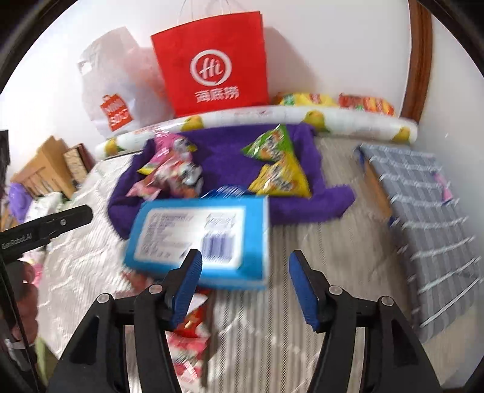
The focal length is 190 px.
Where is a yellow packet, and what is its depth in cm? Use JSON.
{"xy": [284, 178], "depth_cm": 22.9}
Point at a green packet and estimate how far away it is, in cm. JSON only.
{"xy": [271, 146], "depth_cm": 28.4}
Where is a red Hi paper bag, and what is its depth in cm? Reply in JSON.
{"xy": [212, 60], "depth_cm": 28.2}
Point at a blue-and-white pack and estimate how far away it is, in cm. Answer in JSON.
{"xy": [229, 229], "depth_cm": 17.4}
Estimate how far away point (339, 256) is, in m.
0.202
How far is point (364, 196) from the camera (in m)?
0.255
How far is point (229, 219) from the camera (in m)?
0.181
